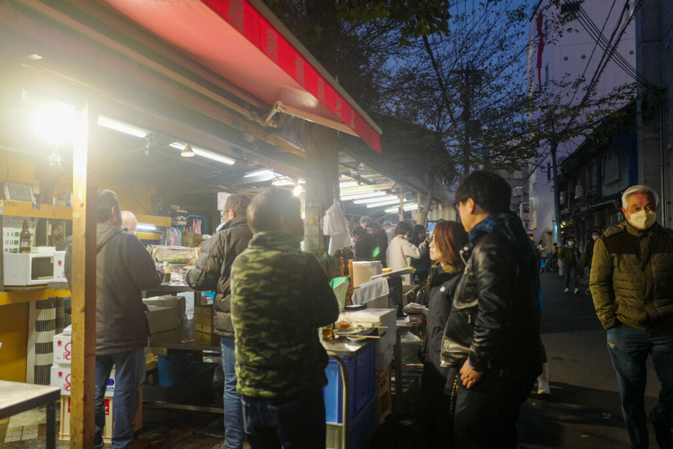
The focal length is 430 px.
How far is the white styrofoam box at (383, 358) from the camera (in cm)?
419.5
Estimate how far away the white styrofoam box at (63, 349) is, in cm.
433.2
